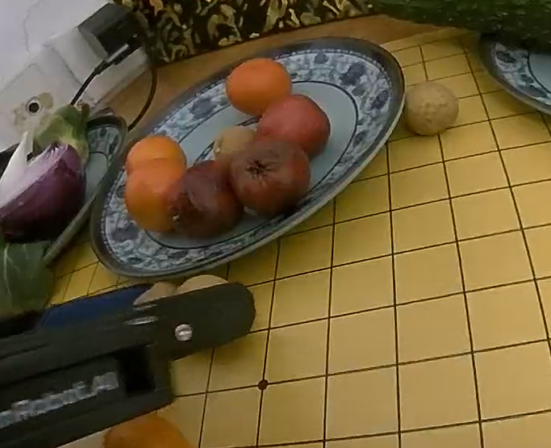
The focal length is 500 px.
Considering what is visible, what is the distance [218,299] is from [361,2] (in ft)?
0.90

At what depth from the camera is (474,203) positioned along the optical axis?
0.17 metres

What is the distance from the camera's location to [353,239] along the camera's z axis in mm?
190

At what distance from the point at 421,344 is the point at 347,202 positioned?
0.08 meters

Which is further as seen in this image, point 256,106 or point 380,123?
point 256,106

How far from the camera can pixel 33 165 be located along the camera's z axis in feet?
0.96

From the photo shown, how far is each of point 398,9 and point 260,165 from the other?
12.6cm

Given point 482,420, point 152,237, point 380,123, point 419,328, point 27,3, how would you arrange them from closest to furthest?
point 482,420 → point 419,328 → point 380,123 → point 152,237 → point 27,3

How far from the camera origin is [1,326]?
0.16 metres

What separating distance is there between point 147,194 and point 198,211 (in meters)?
0.03

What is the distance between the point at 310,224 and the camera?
207 millimetres

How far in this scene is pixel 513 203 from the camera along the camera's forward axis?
0.17 meters

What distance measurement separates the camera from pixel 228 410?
0.537 ft

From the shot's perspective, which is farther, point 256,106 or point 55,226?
point 55,226

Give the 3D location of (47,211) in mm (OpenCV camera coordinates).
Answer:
(-136, -14, 275)

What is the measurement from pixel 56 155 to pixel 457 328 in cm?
25.3

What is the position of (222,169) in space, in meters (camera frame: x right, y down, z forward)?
(-0.023, -0.023, 0.209)

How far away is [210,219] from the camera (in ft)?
0.67

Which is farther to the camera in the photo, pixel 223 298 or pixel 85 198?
pixel 85 198

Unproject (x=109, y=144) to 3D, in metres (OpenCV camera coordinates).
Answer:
(-0.125, -0.064, 0.358)

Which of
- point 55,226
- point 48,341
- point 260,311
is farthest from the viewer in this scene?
point 55,226

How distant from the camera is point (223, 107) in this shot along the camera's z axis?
0.30 metres

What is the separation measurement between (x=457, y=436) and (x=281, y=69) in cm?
20.1
